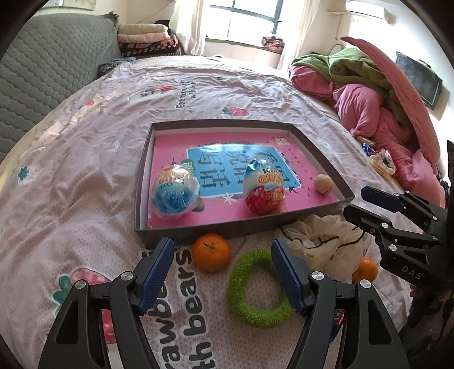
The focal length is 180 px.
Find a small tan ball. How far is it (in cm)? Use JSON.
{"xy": [323, 184], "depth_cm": 23.7}
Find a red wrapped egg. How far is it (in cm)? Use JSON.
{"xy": [265, 191], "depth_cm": 18.0}
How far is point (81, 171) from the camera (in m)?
0.214
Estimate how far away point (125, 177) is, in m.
0.231
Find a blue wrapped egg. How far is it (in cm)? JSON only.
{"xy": [174, 195], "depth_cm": 16.6}
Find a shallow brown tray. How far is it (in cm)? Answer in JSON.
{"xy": [141, 181], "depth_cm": 20.1}
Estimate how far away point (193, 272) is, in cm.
16.0
